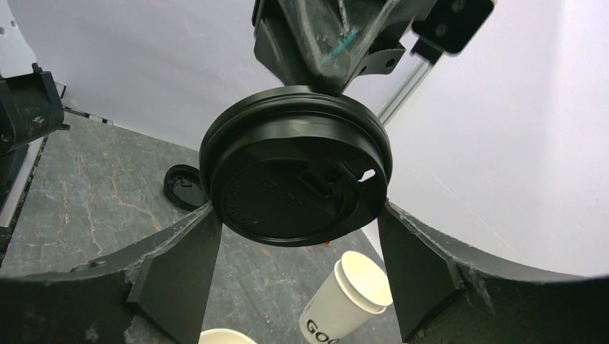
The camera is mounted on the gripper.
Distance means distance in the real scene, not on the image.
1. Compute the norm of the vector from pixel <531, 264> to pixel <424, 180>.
roughly 283 mm
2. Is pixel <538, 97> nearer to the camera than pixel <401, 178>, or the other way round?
pixel <538, 97>
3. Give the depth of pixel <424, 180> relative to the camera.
roughly 790 mm
